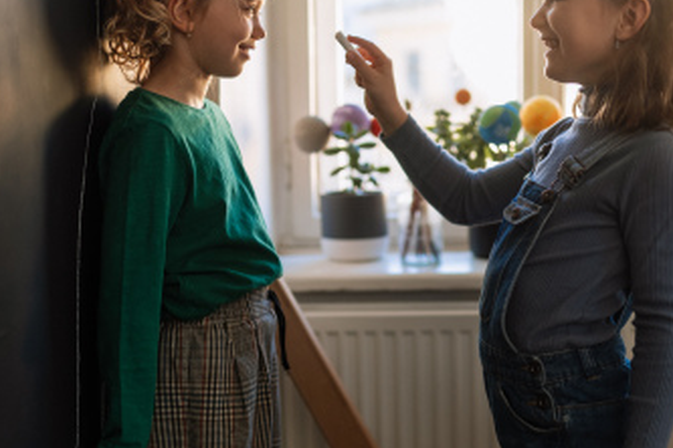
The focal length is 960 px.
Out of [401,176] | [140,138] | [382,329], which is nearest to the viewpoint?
[140,138]

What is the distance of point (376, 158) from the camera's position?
1.98 m

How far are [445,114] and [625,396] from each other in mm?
821

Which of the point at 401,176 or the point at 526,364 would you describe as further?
the point at 401,176

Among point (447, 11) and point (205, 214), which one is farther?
point (447, 11)

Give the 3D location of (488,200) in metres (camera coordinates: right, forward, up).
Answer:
(0.21, 1.30, 0.03)

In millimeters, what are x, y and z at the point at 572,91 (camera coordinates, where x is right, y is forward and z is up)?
(479, 1906, 269)

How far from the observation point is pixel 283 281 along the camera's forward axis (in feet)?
5.22

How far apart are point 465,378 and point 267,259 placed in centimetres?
65

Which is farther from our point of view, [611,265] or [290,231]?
[290,231]

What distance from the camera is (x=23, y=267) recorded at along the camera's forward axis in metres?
0.87

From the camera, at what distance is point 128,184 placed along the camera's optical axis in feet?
3.19

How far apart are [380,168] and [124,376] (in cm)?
91

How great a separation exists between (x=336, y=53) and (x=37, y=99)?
112 centimetres

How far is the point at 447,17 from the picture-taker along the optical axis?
1940 millimetres

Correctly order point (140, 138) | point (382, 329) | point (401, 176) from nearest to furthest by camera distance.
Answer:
point (140, 138) → point (382, 329) → point (401, 176)

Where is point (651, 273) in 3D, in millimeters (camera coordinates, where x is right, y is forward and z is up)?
(329, 973, -52)

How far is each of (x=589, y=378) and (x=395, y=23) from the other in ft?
3.59

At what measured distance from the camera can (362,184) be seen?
71.6 inches

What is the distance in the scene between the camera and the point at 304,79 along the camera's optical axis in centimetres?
194

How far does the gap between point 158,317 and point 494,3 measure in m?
1.20

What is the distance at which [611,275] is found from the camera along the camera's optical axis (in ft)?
3.40

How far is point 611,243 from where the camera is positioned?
3.37ft
